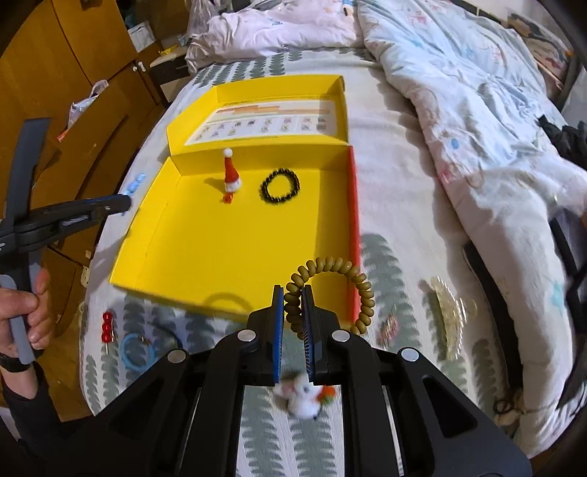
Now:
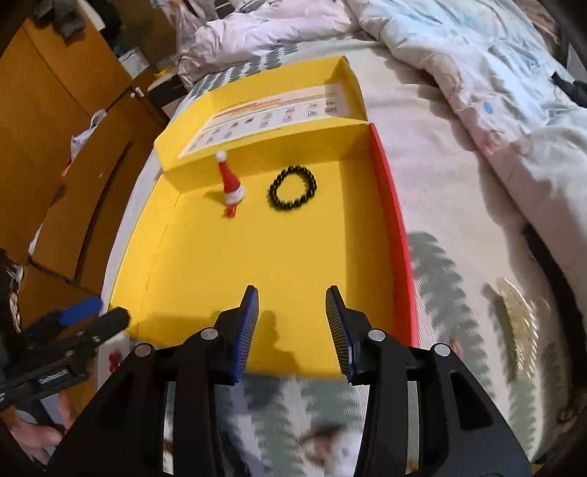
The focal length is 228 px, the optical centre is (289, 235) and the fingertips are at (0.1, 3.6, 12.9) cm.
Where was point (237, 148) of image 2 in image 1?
[239, 147]
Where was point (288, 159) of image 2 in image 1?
[279, 162]
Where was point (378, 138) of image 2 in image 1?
[353, 159]
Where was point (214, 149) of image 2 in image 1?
[219, 144]
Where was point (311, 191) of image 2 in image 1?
[295, 191]
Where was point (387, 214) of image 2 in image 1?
[350, 219]
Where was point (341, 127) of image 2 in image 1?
[327, 144]
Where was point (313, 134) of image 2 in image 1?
[304, 147]
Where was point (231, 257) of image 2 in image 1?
[225, 236]
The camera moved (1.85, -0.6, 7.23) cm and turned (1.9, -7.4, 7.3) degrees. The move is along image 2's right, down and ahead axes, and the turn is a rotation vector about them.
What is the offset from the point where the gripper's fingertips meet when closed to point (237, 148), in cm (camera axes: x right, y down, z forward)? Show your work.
Same point in image 1: (239, 147)
Lens distortion: too large to triangulate
Depth by eye ≈ 28.6 cm
Right of the camera ≈ -7.0 cm
Down from the camera ≈ -11.8 cm
Offset = (right, down, depth) − fingertips = (-7.0, -11.8, 28.6) − (0.1, 3.6, 12.9) = (-7.1, -15.4, 15.7) cm
Would closing now pinch that exact spot? no
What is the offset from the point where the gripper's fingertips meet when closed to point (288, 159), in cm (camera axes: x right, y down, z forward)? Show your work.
Same point in image 1: (279, 162)
Lens distortion: small
Corrected for the turn = (279, 162) rotated by (-1.9, 7.4, -7.3) degrees = (300, 170)
Shift in x = 300 − 288 = 12 px
Pixels from centre = 300 − 289 = 11 px
Depth = (focal length × move right − pixels from centre × move ahead) / shift = (228 × 1.85 − 11 × 7.23) / 12 = (421.8 − 79.53) / 12 = 342.27 / 12 = 28.5 cm
Right of the camera ≈ -0.2 cm
Down from the camera ≈ -9.9 cm
Offset = (right, down, depth) − fingertips = (-0.2, -9.9, 28.5) − (0.1, 3.6, 12.9) = (-0.3, -13.5, 15.6) cm
Would closing now pinch that exact spot? no
